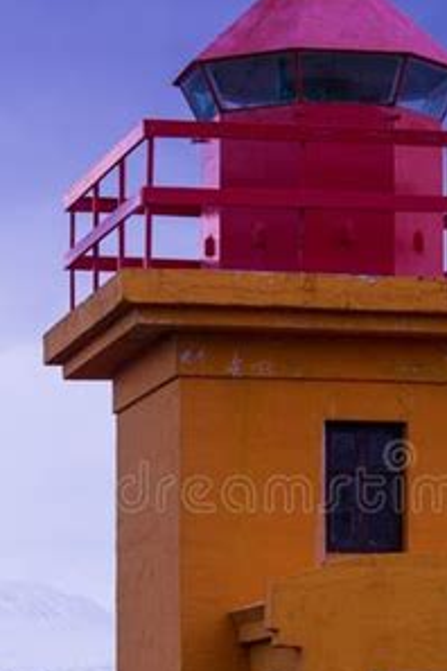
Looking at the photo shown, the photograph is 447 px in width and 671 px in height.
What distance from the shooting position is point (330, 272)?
20.4 m

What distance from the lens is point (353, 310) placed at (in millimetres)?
19781

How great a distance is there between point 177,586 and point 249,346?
1916mm

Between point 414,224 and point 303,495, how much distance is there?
237cm

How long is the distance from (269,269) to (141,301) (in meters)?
1.34

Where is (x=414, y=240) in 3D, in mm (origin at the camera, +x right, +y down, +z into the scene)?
(1512, -752, 20873)

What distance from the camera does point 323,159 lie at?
20.4 metres

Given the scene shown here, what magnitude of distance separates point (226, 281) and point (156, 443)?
1882 millimetres

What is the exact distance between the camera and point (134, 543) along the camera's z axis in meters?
21.8

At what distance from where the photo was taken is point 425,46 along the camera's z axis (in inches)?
820

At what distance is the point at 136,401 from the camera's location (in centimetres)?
2160

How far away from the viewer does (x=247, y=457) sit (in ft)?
66.0

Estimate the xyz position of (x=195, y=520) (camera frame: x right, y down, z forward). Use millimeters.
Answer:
(-216, 1411, 20036)

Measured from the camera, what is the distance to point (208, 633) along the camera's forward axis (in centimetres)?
2008

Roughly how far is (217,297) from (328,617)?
2579 mm

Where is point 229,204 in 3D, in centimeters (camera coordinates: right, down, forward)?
(4, -96, 1931)

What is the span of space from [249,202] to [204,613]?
319cm

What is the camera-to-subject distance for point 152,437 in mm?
21020
